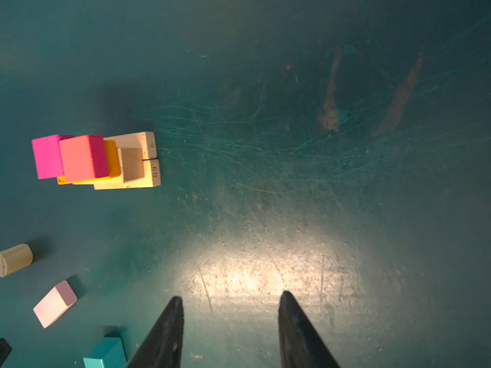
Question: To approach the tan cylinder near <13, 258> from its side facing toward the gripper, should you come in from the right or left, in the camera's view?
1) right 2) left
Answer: 1)

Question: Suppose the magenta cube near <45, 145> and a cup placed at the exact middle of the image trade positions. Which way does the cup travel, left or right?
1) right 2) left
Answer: 2)

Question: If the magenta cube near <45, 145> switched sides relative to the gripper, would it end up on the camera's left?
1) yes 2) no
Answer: 2)

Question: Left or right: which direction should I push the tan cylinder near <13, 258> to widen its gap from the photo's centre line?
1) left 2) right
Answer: 1)

